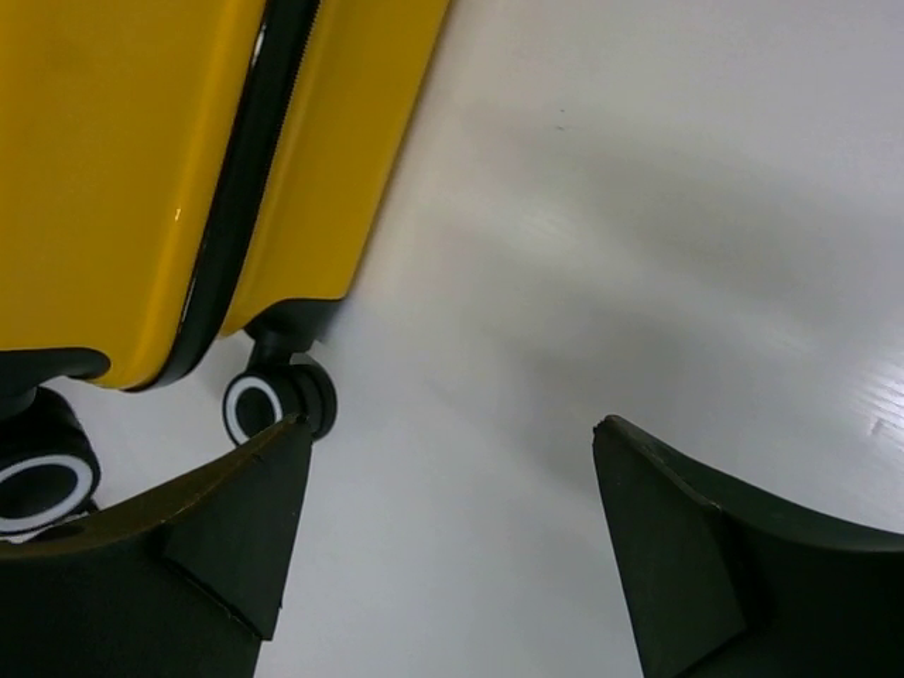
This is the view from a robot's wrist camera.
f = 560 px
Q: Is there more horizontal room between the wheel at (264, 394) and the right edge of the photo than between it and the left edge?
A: yes
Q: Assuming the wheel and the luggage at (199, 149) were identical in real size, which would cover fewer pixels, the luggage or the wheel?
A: the wheel
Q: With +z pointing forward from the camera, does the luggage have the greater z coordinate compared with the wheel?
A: no
